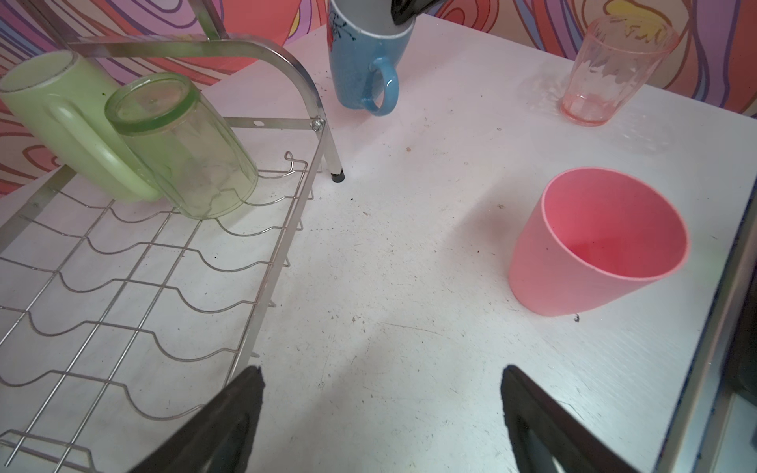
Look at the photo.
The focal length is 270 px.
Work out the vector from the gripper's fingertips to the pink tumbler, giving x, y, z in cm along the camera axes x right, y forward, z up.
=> (18.0, 11.9, 4.5)
